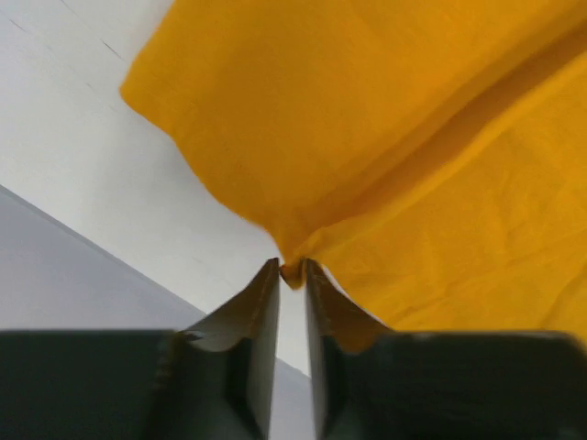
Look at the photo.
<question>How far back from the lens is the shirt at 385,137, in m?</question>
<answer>0.147 m</answer>
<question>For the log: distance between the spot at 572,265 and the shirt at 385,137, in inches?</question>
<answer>4.3 in</answer>
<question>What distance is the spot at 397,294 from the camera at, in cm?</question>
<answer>19.3 cm</answer>
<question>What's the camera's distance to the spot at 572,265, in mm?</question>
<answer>165 mm</answer>
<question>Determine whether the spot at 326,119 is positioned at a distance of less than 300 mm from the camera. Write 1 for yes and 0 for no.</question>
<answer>1</answer>
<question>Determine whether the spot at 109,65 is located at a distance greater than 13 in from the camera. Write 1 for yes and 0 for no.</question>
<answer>0</answer>
